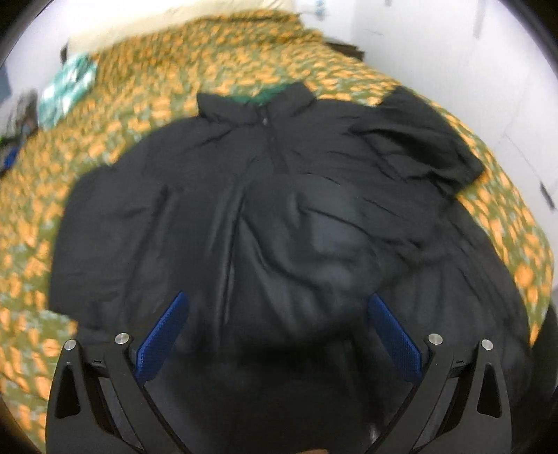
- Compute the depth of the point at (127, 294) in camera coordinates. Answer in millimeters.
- 135 millimeters
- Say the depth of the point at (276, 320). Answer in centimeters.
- 10.9 centimeters
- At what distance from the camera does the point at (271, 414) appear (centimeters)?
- 9.8 centimeters
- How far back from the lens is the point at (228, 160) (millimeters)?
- 238 millimeters
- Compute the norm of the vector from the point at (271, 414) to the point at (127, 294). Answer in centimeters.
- 13.7 centimeters
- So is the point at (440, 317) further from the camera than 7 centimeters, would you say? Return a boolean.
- true
